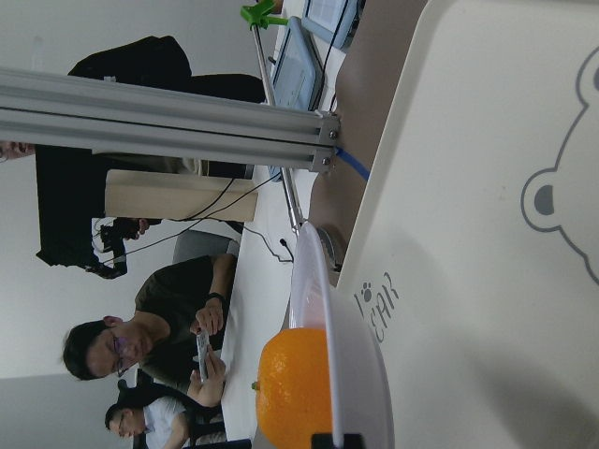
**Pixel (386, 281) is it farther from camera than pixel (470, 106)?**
yes

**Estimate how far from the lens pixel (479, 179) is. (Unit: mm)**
Roughly 290 millimetres.

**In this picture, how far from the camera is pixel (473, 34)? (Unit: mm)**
That's 304 millimetres.

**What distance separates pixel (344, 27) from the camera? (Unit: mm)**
About 557 millimetres.

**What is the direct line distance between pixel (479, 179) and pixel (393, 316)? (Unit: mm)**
Close to 144 millimetres.

